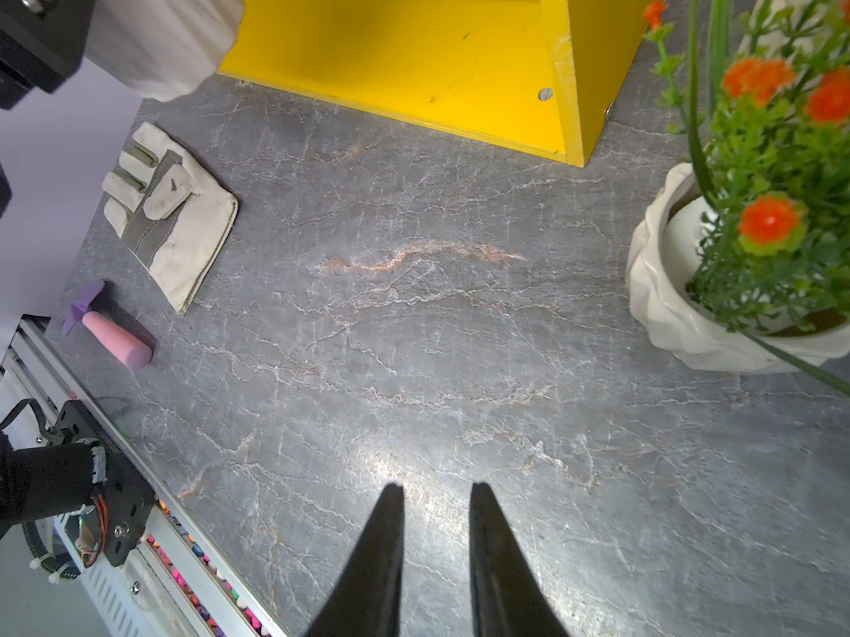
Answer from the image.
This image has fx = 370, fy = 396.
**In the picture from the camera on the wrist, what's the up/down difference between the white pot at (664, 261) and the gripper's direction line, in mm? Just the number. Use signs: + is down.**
-28

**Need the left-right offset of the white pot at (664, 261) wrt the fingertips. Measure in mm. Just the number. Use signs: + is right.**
+99

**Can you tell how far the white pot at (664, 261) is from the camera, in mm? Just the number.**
162

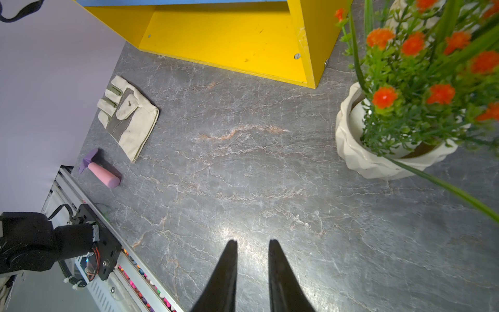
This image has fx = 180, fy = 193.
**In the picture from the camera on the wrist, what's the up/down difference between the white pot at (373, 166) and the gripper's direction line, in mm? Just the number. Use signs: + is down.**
-8

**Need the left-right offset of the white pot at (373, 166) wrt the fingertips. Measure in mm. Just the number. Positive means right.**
+106

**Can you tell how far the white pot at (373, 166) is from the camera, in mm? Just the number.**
154

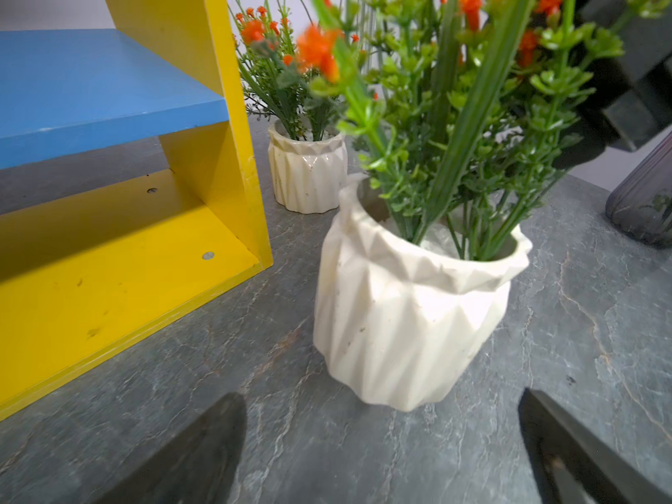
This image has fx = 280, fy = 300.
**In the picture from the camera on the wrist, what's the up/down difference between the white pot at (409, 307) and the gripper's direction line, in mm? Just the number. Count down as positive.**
-16

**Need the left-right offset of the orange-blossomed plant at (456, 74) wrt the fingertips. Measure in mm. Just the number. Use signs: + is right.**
+27

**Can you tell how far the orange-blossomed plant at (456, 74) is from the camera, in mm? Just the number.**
95

